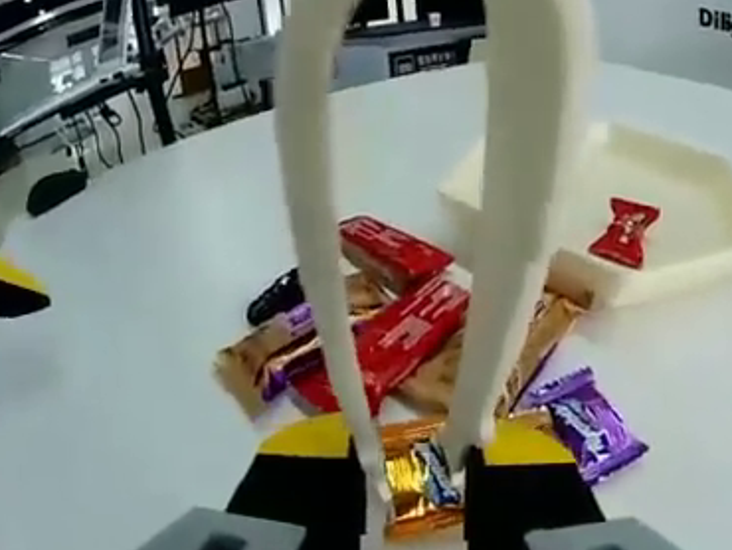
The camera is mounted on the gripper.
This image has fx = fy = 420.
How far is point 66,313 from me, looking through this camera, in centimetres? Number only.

22.9

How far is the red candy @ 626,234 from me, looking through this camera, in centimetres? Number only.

18.7

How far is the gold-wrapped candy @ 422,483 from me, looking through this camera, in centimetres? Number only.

10.7

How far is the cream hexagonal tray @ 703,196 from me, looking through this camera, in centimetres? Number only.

21.8

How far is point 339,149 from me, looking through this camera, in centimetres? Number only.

40.3

